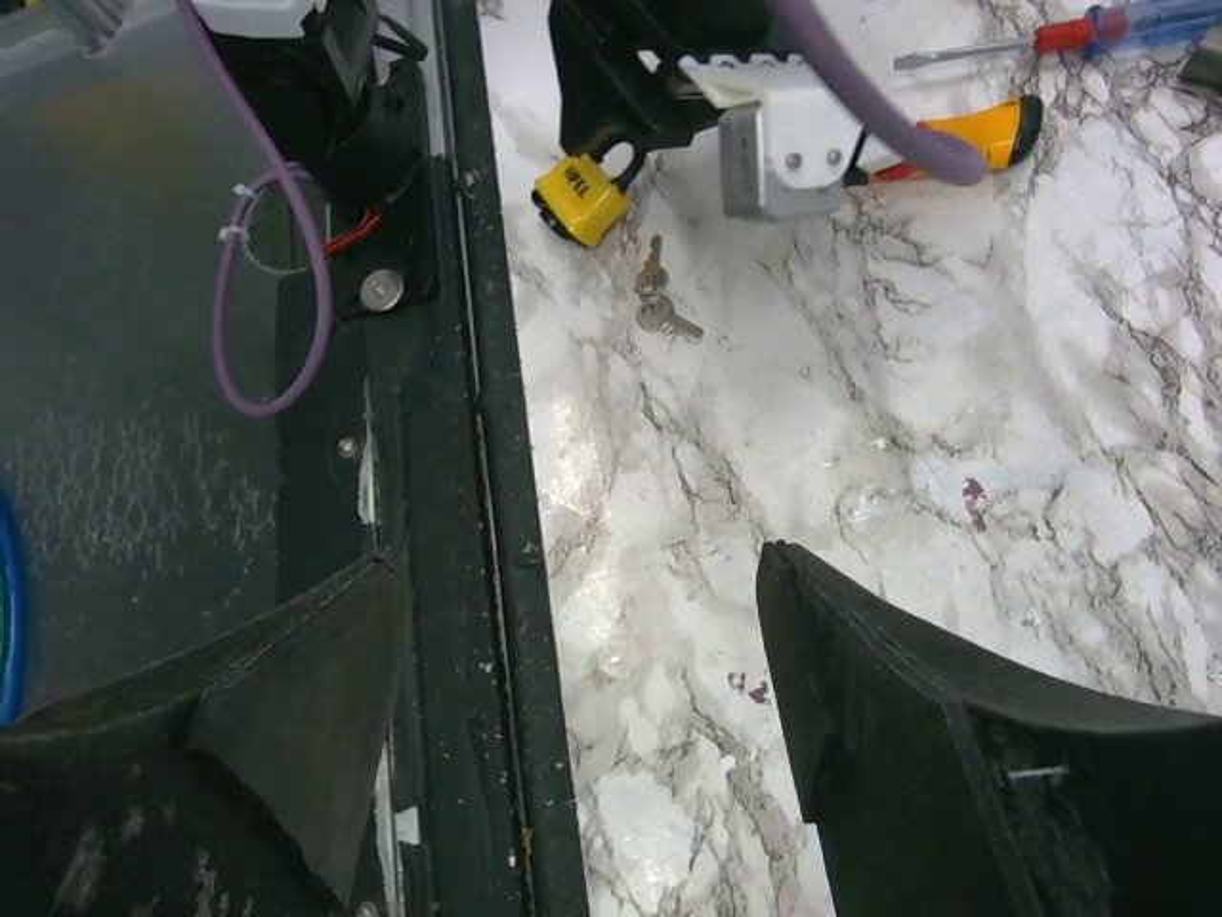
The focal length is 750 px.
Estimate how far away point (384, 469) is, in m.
0.425
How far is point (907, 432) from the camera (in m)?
0.360
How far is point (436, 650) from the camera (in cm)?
38.5
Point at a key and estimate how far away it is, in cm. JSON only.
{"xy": [655, 316], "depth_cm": 41.4}
